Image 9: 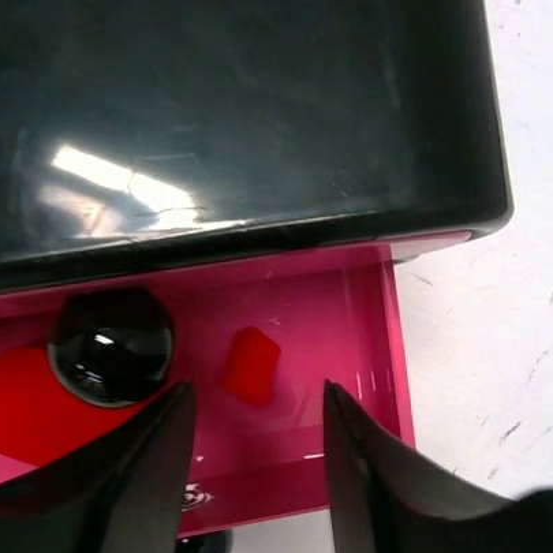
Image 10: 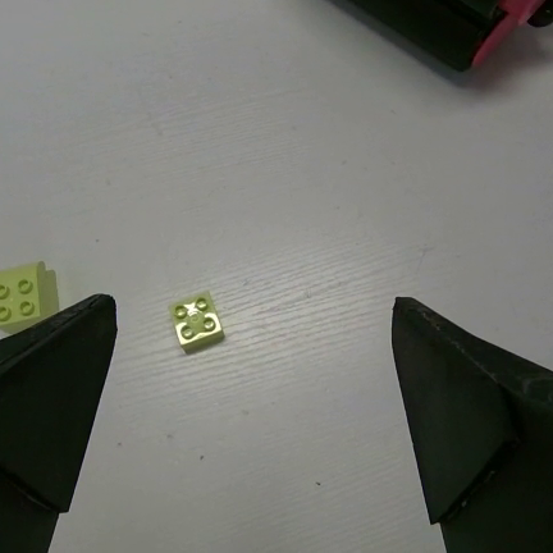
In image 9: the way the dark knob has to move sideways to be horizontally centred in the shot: right.
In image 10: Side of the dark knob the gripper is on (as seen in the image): left
